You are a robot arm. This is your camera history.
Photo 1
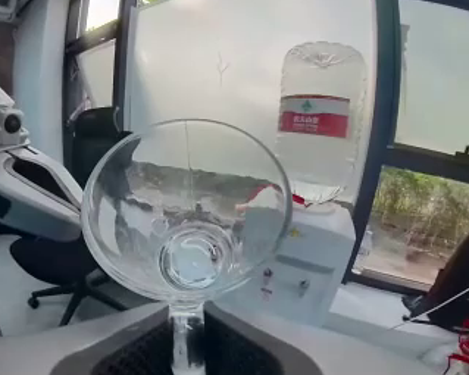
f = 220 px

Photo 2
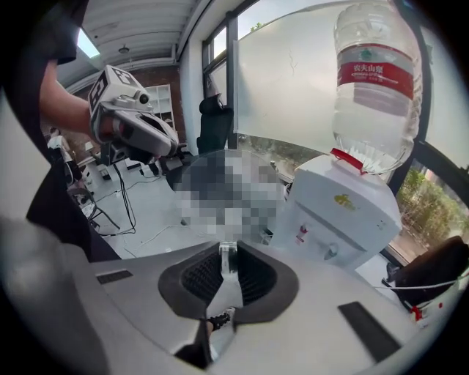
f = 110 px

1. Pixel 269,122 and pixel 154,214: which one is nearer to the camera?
pixel 269,122
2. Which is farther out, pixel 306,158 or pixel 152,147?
pixel 306,158
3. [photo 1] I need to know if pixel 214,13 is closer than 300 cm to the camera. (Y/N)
Y
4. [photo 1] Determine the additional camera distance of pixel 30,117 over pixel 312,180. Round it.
~117 cm
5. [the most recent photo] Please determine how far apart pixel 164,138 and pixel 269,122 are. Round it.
~116 cm
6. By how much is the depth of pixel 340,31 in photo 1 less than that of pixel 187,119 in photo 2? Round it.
130 cm
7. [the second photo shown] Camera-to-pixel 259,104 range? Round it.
~102 cm
